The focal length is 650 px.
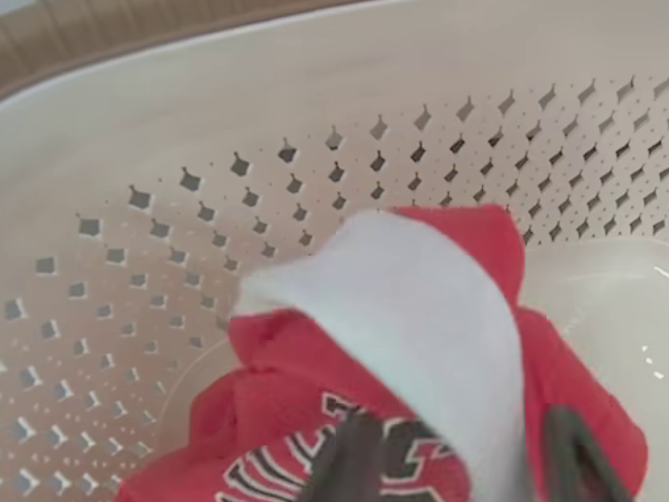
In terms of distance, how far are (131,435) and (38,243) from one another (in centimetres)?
8.0

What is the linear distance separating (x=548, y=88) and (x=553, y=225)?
0.225 feet

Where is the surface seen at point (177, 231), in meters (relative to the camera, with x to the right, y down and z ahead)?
(-0.037, -0.004, 0.168)

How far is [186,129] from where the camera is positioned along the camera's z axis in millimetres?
144

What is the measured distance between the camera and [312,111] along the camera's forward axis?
0.487 feet

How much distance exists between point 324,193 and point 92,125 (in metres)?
0.056

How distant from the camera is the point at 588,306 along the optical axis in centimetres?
23.9

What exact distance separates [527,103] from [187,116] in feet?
0.259

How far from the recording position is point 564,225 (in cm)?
21.3

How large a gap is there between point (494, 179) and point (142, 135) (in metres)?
0.093

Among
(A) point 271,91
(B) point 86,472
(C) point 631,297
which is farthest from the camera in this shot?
(C) point 631,297

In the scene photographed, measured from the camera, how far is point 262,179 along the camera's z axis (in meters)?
0.162

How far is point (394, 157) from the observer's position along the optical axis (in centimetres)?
16.6

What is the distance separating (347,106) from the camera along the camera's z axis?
14.9 centimetres

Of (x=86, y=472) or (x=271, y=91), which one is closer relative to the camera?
(x=271, y=91)

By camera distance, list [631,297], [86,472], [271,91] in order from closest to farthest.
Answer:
[271,91]
[86,472]
[631,297]

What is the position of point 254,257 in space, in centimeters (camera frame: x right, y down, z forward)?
(-2.1, 0.2, 18.6)

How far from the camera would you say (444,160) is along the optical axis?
172 millimetres

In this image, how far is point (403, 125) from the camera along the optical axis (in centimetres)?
15.8

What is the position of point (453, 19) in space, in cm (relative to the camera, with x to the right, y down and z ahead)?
(2.4, -4.7, 13.4)

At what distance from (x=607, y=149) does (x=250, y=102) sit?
0.102m

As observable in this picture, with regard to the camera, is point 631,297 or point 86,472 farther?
point 631,297
